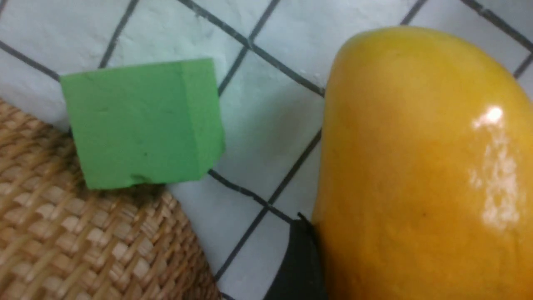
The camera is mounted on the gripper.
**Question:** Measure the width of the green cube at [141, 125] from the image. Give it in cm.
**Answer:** 3.2 cm, roughly.

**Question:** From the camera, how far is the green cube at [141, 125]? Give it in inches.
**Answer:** I'd estimate 3.9 in.

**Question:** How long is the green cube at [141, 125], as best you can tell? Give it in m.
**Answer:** Probably 0.045 m.

